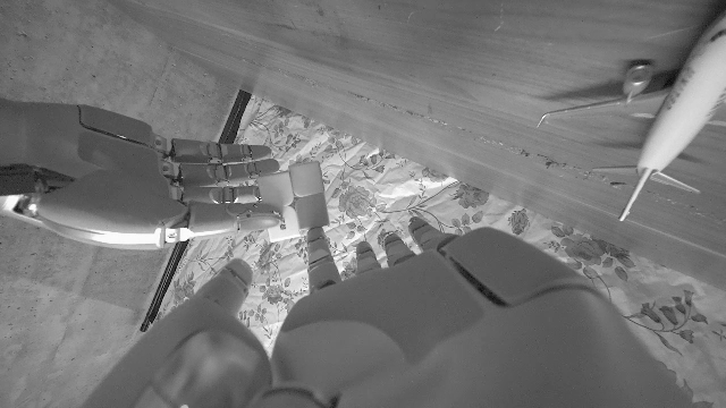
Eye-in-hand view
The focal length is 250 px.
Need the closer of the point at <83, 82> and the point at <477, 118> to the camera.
point at <477, 118>
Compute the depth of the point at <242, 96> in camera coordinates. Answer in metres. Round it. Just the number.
0.87
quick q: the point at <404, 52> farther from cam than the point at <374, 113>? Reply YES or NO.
NO.
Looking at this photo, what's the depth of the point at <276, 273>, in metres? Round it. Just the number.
0.70
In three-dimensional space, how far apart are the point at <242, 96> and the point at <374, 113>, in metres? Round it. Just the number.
0.67
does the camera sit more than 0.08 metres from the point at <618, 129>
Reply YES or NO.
YES.
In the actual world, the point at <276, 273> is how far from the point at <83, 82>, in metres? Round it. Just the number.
0.61
